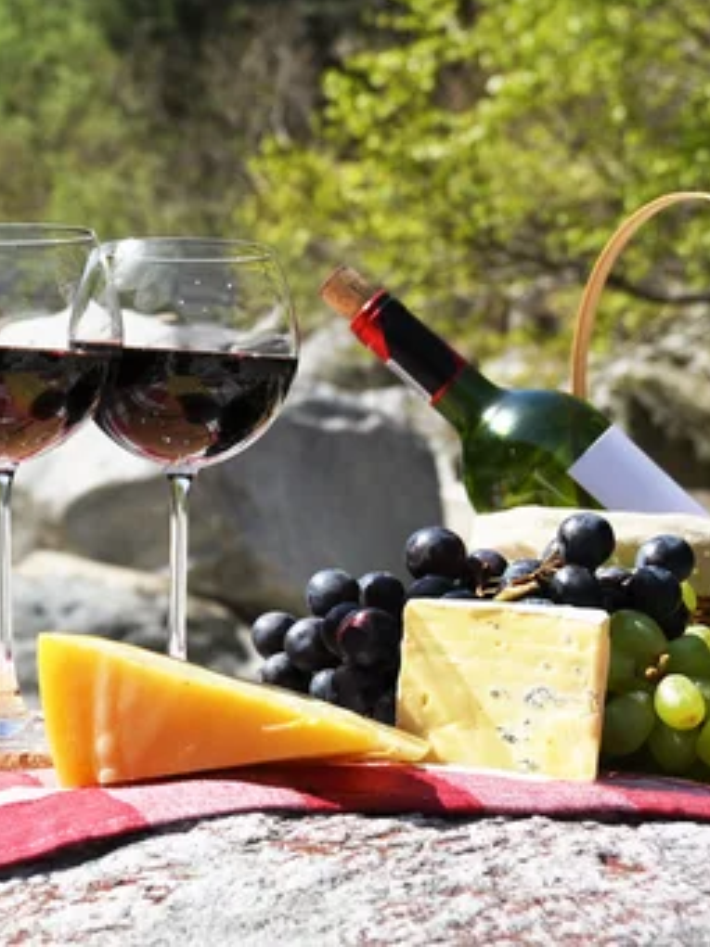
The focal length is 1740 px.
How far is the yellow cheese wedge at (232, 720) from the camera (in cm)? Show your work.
Edges: (48, 742), (428, 745)
Real size ≈ 34.2 cm
Size in pixels = sqrt((428 - 48)^2 + (745 - 742)^2) = 380 px
Depth = focal length * real size / size in pixels = 1740 * 34.2 / 380 = 156.6 cm
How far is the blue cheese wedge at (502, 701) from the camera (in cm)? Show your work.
Edges: (397, 692), (606, 692)
Real size ≈ 19.3 cm
Size in pixels = 606 - 397 = 209 px
Depth = focal length * real size / size in pixels = 1740 * 19.3 / 209 = 160.7 cm
